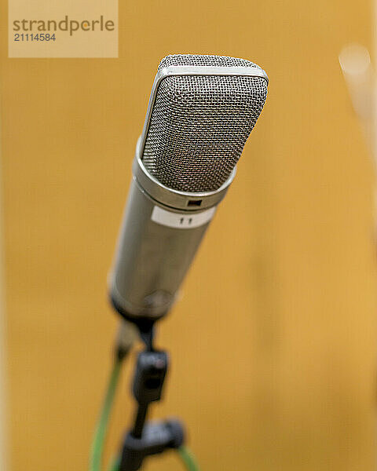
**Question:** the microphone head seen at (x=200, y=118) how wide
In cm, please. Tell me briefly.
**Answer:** 5.3 cm wide.

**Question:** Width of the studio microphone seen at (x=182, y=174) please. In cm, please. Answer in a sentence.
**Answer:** It's about 5.3 cm across.

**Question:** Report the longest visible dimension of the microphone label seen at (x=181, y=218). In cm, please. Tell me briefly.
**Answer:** around 3.5 cm

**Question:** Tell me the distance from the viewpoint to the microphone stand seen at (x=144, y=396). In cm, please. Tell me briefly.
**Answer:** Estimated at 53.5 cm.

